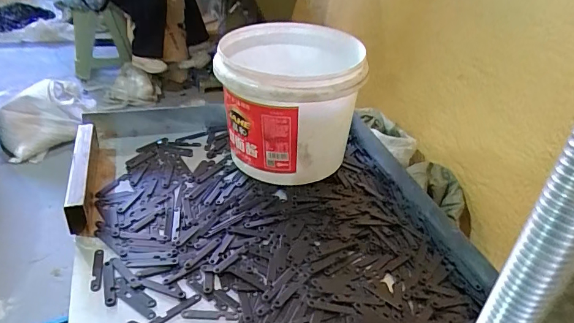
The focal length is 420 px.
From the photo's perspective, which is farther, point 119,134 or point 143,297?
point 119,134

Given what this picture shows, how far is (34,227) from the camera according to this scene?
1.524m

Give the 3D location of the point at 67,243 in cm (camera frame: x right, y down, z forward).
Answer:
(-75.3, 28.1, 145.1)

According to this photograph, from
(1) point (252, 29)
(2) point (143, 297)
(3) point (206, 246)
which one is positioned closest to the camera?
(2) point (143, 297)

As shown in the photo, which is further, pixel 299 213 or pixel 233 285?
pixel 299 213

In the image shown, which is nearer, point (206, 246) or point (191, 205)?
point (206, 246)

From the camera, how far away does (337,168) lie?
1.887 feet

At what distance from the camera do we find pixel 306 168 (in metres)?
0.538

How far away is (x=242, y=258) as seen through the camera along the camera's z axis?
0.444 metres

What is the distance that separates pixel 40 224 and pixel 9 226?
0.348ft

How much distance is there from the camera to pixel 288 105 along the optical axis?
471 mm

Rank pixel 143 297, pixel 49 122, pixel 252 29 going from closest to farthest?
pixel 143 297 → pixel 252 29 → pixel 49 122

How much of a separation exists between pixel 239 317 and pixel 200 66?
2212 mm

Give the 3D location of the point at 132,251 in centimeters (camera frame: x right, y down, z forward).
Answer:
(-16.0, 9.4, 44.0)

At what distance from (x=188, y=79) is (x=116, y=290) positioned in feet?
7.298

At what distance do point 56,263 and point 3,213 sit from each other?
1.179ft

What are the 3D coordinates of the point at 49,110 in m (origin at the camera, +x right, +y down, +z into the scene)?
(-1.051, -0.225, 1.881)

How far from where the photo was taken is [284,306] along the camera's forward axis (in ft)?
1.312

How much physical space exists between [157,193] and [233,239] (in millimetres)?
122

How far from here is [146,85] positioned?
7.450 feet

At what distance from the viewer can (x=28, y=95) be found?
1842 mm

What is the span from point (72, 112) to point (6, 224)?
0.570m

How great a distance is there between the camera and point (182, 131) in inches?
25.44
